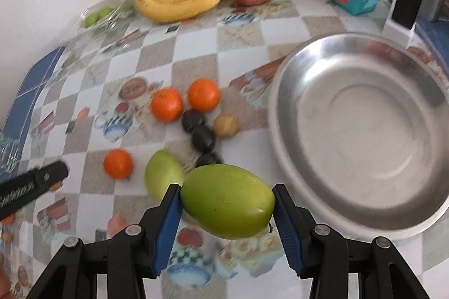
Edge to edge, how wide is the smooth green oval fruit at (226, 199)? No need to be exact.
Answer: About 5 cm across.
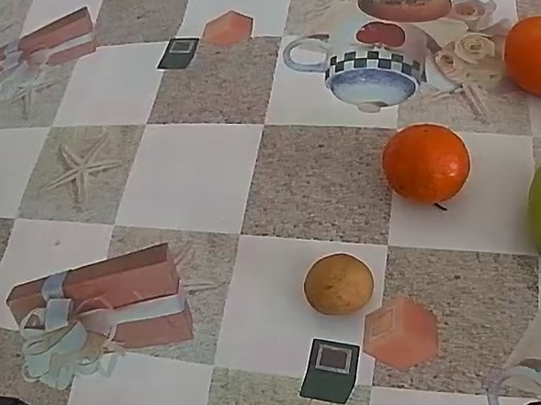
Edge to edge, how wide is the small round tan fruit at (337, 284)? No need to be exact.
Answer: About 3 cm across.
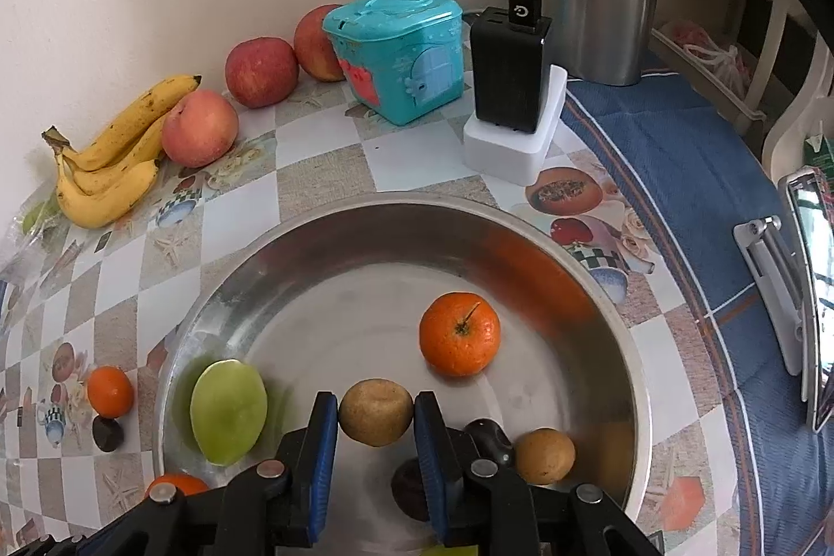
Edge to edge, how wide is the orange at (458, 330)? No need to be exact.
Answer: About 3 cm across.
